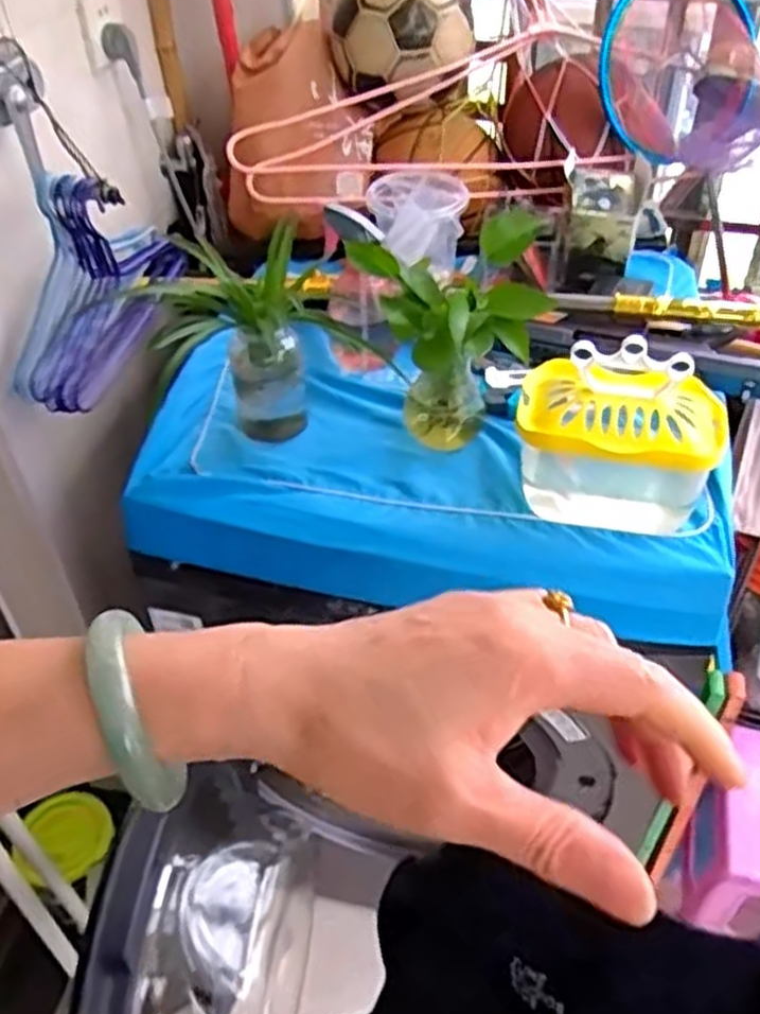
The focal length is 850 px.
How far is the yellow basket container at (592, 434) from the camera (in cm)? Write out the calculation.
Edge pixels: (515, 428), (729, 429)
Real size ~ 19.8 cm
Size in pixels = sqrt((729 - 515)**2 + (429 - 428)**2) = 214 px
Distance = focal length * real size / size in pixels = 850 * 19.8 / 214 = 78.6 cm
